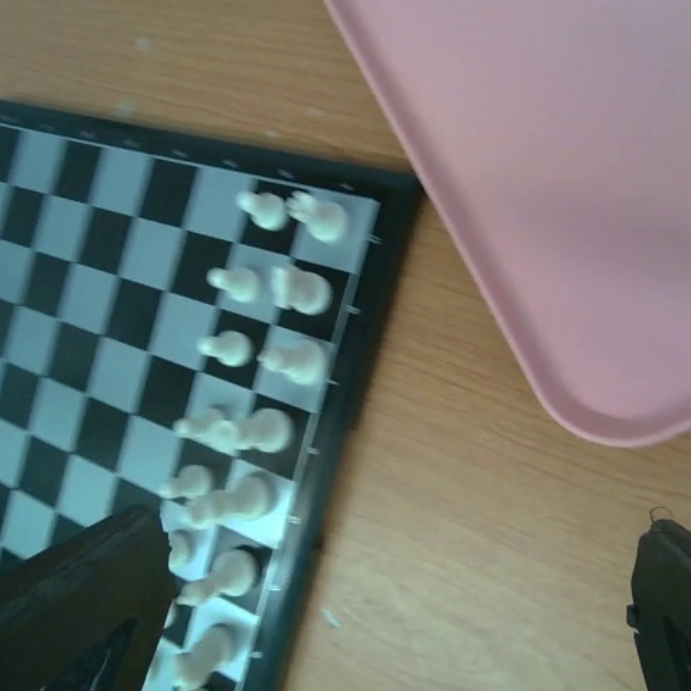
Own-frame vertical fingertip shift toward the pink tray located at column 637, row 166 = up
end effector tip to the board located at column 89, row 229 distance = 275 mm
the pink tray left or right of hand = right
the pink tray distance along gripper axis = 162 mm
